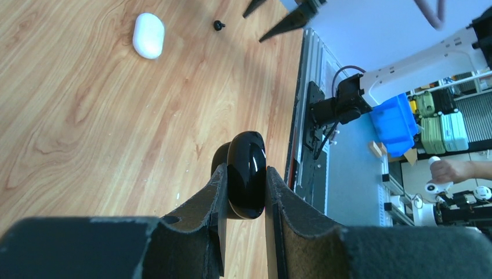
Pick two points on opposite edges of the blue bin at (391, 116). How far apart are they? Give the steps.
Real span: about 15.6 cm
Edges: (377, 133), (414, 120)
Apparent span = sqrt((414 - 377)^2 + (133 - 120)^2) = 39 px
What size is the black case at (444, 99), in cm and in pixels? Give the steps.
Real span: about 36.6 cm
Edges: (443, 89), (446, 114)
Apparent span = sqrt((446 - 443)^2 + (114 - 89)^2) = 25 px
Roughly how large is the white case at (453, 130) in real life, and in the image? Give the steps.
Real span: about 52.4 cm
Edges: (450, 114), (457, 150)
Apparent span = sqrt((457 - 450)^2 + (150 - 114)^2) = 37 px
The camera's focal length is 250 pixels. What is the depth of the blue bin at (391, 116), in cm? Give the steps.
Depth = focal length * real span / apparent span = 250 * 15.6 / 39 = 100.0 cm
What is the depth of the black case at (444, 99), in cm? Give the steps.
Depth = focal length * real span / apparent span = 250 * 36.6 / 25 = 366.0 cm
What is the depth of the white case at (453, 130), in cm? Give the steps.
Depth = focal length * real span / apparent span = 250 * 52.4 / 37 = 354.1 cm
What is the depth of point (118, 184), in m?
0.29
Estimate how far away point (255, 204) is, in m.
0.14
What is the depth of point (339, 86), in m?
0.58
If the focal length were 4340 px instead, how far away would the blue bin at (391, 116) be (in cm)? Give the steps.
Depth = focal length * real span / apparent span = 4340 * 15.6 / 39 = 1736.0 cm
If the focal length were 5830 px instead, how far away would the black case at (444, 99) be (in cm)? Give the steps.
Depth = focal length * real span / apparent span = 5830 * 36.6 / 25 = 8535.1 cm
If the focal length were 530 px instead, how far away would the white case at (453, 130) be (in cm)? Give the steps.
Depth = focal length * real span / apparent span = 530 * 52.4 / 37 = 750.6 cm
